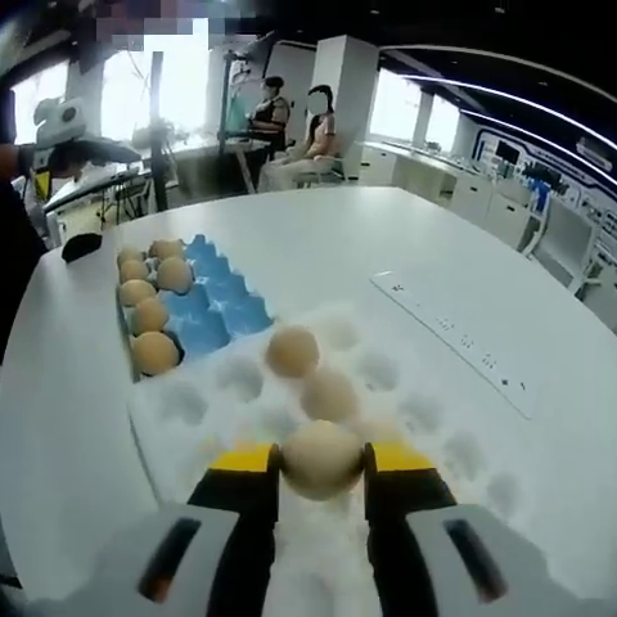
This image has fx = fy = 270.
true width of the tan egg located at 293,354 (centimeters): 4
the tan egg located at 293,354 z-depth (centimeters): 21
the power strip depth from viewpoint (centimeters): 26
